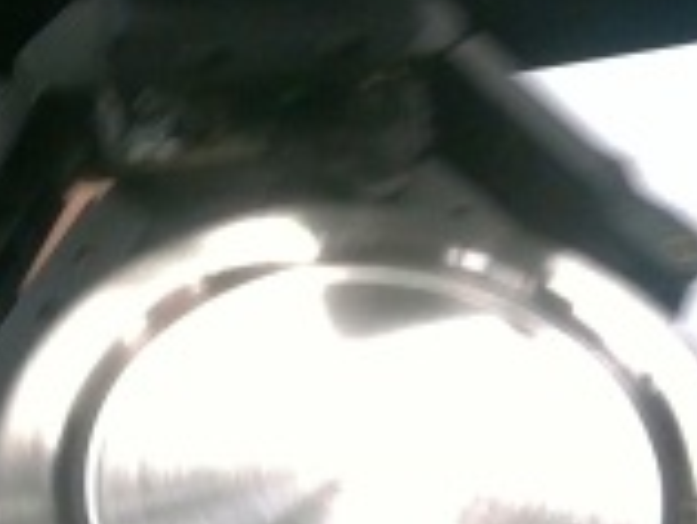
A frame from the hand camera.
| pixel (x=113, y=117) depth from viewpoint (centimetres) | 14.3 |
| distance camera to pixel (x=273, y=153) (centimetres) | 14.5 |
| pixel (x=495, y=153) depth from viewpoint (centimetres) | 15.5 |
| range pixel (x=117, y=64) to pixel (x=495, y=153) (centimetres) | 6.0 |
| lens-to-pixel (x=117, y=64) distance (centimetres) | 12.9 |
